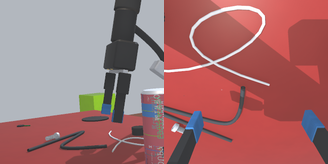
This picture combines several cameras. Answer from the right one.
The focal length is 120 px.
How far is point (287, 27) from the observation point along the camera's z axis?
13.2 cm

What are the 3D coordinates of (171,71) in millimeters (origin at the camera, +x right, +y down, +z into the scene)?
(-98, -14, 160)

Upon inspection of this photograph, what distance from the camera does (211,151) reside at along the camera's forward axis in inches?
12.57

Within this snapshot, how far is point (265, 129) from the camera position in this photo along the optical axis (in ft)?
0.839

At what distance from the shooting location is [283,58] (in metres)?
0.155

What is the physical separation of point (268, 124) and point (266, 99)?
7.3cm

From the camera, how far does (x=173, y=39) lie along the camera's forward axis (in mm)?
137

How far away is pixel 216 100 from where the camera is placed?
0.200 meters

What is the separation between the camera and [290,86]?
0.603 ft

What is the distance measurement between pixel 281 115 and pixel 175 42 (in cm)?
20.0

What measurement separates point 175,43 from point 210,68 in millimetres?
49

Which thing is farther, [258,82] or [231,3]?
[258,82]

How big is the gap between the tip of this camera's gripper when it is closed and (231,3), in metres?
0.114

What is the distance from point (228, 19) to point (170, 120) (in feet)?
0.707

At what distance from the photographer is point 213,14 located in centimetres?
12.0

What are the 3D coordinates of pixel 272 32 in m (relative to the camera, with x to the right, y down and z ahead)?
(0.029, -0.054, 0.134)

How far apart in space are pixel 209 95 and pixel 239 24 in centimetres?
11.5

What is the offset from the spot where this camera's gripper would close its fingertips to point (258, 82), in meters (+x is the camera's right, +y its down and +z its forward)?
(0.011, -0.037, 0.046)

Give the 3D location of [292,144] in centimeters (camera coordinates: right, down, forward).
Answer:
(11.2, 15.0, 29.9)

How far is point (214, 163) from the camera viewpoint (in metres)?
0.373

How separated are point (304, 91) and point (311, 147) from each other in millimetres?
201
